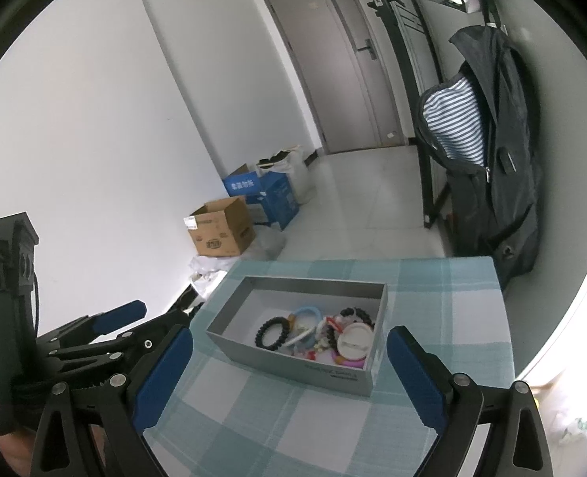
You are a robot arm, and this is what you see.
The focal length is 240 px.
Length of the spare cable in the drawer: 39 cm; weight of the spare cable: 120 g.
what is distance of the surface at [195, 156] to the camera
Approximately 117.3 centimeters.
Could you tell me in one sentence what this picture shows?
A robotic gripper with blue pads is open over a checked tablecloth with a grey open box of small bits and pieces on it, in a room with a door, cartons and a dark bag-like item hanging in the background.
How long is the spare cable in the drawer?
The spare cable is 39 cm long.
What distance is the white round disc @ [358, 342] from the camera at?
Approximately 22.2 centimeters.
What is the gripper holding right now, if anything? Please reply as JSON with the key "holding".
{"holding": null}
